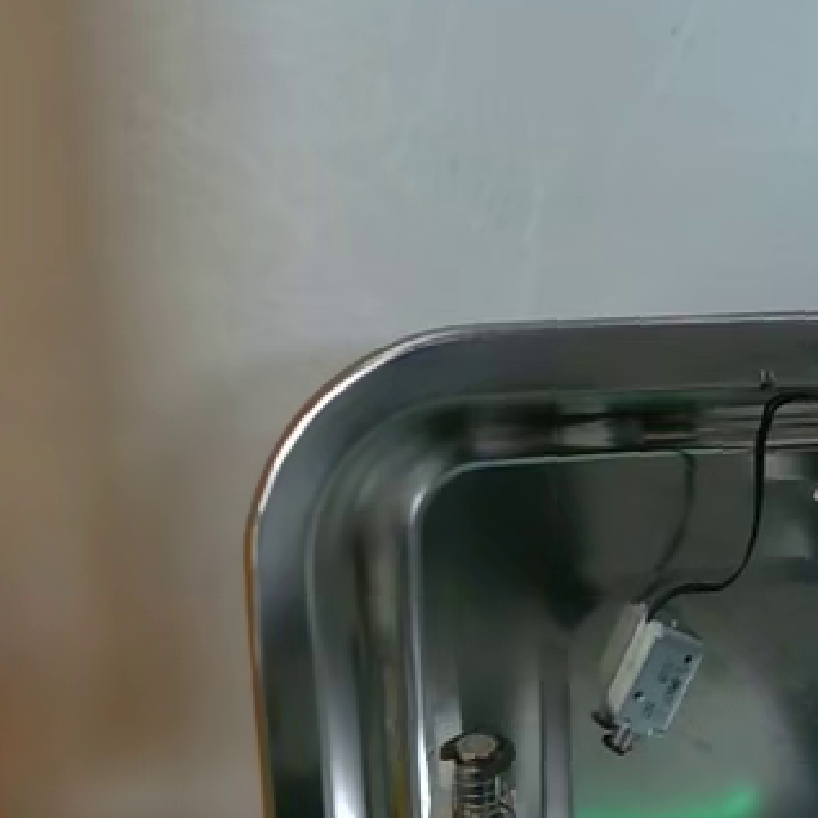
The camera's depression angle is 81 degrees.
